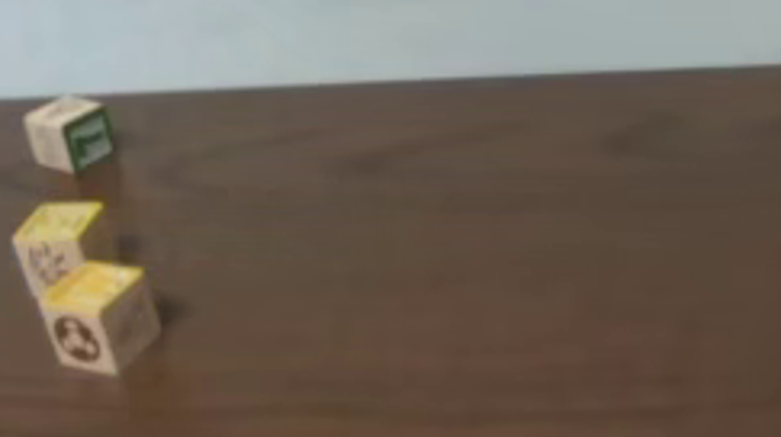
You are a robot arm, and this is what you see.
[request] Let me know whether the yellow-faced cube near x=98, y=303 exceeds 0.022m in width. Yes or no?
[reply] Yes.
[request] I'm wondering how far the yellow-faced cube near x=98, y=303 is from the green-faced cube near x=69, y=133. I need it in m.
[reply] 0.178
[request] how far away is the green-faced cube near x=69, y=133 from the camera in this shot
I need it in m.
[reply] 0.534
